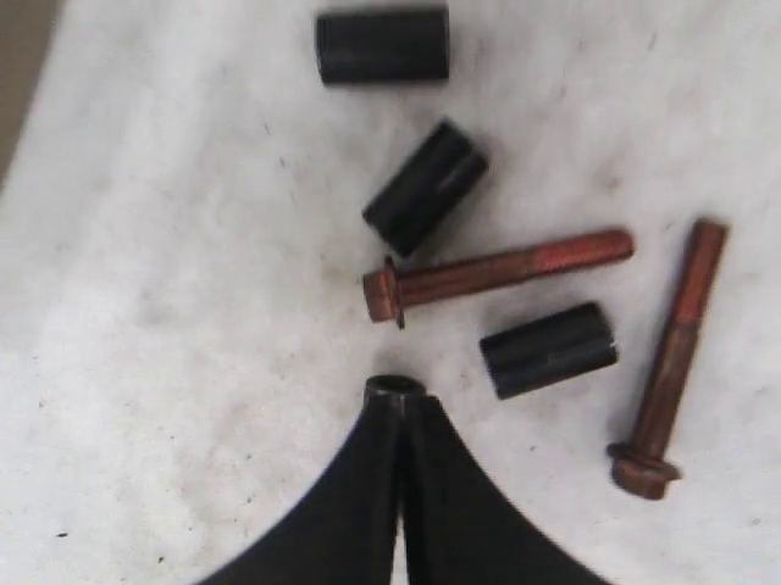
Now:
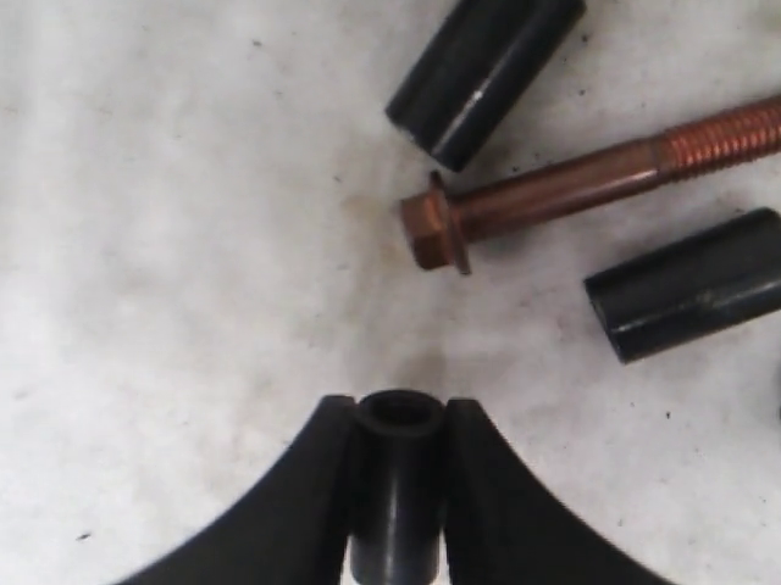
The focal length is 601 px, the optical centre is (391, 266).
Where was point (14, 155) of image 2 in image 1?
[89, 216]
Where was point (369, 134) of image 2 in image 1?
[349, 228]
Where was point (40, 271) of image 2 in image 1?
[85, 303]
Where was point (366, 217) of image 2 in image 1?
[338, 285]
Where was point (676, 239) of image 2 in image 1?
[541, 319]
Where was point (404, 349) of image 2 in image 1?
[353, 385]
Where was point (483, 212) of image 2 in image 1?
[418, 286]
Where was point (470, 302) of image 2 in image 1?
[403, 353]
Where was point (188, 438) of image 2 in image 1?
[173, 449]
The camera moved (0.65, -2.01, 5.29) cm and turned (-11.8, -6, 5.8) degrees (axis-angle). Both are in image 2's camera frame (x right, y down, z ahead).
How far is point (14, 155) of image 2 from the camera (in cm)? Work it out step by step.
In image 1: (89, 216)
Lens distortion: small
Without the rotation = (89, 216) rotated by (11.8, 6, -5.8) degrees = (146, 121)
Parallax in x = 146 - 14 = 132 px
Pixels from centre = 146 - 391 = -245 px
Depth = (focal length · move right - pixels from centre · move ahead) / parallax = (601 · 0.65 - (-245) · 5.29) / 132 = (390.65 - (-1296.05)) / 132 = 1686.7 / 132 = 12.8 cm
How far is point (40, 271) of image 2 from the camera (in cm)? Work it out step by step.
In image 1: (85, 303)
Lens distortion: small
Without the rotation = (85, 303) rotated by (11.8, 6, -5.8) degrees = (159, 206)
Parallax in x = 159 - 40 = 119 px
Pixels from centre = 159 - 391 = -232 px
Depth = (focal length · move right - pixels from centre · move ahead) / parallax = (601 · 0.65 - (-232) · 5.29) / 119 = (390.65 - (-1227.28)) / 119 = 1617.93 / 119 = 13.6 cm
